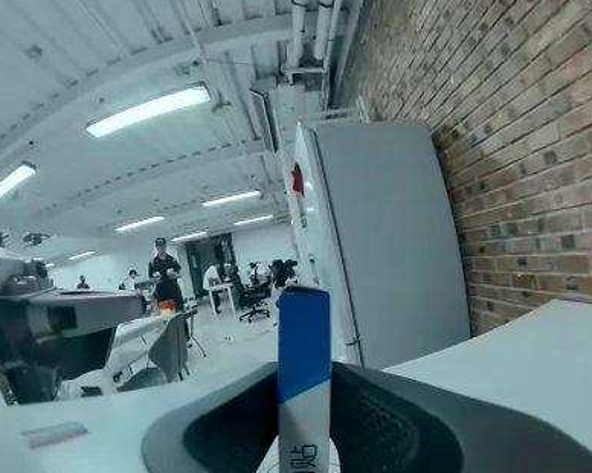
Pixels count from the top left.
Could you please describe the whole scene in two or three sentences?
A gripper with dark fingers holds a blue and white item above a white surface, with a tall pale cabinet-like unit and a brick wall to the right. Behind it is a large white room with strip lights on the ceiling, tables, chairs and several people. Part of some dark and grey equipment is visible on the left.

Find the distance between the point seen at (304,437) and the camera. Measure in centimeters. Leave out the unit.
8.2

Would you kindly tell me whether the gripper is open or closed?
The gripper is closed around an item.

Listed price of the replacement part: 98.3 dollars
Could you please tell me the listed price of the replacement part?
98.3 dollars

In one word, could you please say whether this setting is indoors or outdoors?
Indoors

